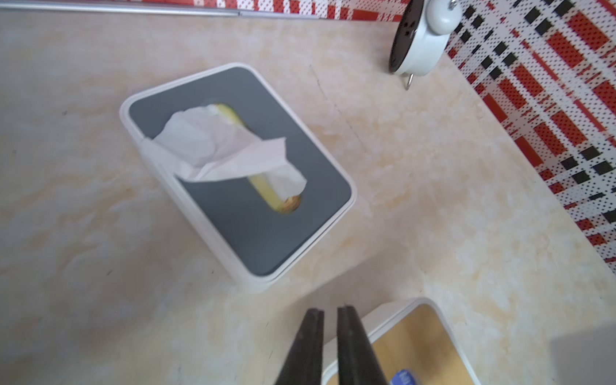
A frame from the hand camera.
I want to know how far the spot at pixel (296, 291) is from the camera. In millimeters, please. Close to 238 millimeters.
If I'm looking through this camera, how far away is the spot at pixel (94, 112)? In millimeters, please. Around 255 millimeters.
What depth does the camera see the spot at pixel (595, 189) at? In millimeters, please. I'd say 414 millimeters.
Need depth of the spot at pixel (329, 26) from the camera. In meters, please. Approximately 0.429 meters.
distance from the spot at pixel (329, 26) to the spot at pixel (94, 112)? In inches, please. That's roughly 14.3 inches.
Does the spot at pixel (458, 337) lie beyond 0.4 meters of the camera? no
